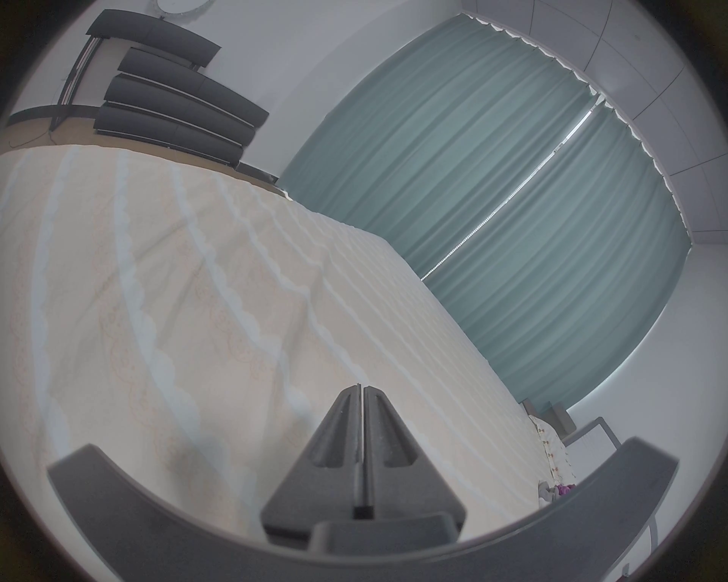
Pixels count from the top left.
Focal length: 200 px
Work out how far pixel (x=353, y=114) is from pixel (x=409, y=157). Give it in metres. Roughly 0.69 m
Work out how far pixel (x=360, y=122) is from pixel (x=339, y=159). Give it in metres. Roughly 0.38 m
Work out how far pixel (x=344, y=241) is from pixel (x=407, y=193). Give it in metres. Roughly 1.03 m
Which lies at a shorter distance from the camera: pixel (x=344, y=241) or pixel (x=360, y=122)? Pixel (x=344, y=241)
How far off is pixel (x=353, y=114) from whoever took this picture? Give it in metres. Roughly 1.34 m
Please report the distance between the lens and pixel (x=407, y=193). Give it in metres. Roughly 1.30 m
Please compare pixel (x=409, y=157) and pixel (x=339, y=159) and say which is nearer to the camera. Pixel (x=409, y=157)
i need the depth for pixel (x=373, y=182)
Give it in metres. Roughly 1.38 m
